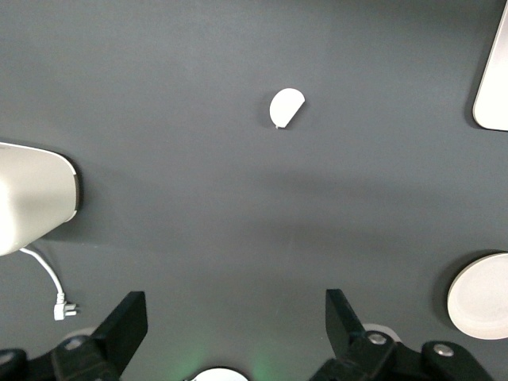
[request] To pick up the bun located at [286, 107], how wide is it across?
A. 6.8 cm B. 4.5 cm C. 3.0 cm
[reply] B
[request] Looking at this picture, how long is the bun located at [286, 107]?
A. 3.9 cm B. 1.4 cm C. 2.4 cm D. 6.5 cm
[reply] D
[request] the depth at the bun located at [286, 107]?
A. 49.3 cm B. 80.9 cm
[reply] A
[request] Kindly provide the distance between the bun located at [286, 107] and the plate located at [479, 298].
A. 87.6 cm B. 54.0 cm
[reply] B
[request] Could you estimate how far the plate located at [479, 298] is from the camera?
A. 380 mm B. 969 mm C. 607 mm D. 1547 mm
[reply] C
